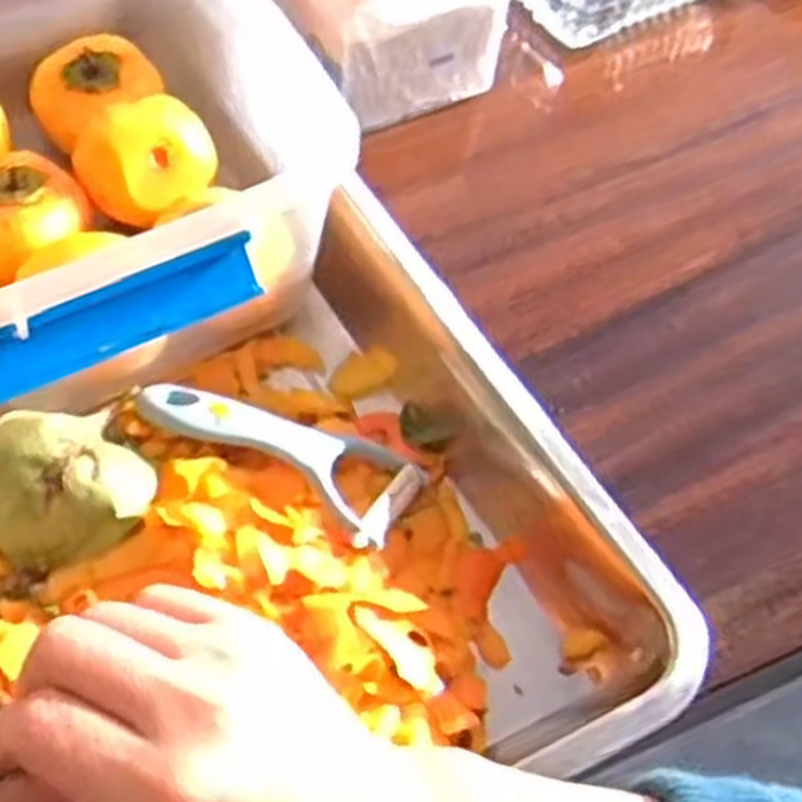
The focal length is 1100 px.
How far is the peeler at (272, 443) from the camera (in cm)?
45.5
